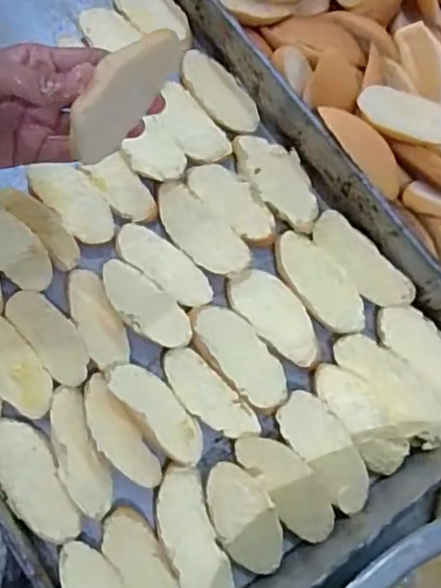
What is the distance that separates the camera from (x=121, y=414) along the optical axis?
18.59 inches

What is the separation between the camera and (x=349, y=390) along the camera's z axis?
514 mm

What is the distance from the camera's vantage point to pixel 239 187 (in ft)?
1.769

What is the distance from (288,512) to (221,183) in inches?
10.31

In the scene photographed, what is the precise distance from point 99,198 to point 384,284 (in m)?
0.240

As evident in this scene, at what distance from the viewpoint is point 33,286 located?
483 millimetres

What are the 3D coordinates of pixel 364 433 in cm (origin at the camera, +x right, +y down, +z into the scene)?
(10.5, 10.4, 51.2)

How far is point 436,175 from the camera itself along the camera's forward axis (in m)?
0.528

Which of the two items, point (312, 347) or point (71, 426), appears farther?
point (312, 347)

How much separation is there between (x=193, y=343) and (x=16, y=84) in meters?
0.248

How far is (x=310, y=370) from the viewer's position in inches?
20.75

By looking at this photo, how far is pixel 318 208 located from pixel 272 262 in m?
0.059

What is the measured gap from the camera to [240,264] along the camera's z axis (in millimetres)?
513

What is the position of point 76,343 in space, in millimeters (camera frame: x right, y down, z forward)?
(-111, 37, 472)

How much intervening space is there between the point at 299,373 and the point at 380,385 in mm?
60

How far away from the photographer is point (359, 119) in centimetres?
52.1

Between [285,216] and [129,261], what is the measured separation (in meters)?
0.135

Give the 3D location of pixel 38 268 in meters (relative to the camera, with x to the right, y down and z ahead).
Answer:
(-0.146, -0.020, 0.485)

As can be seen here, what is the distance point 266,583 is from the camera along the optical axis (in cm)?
47.1
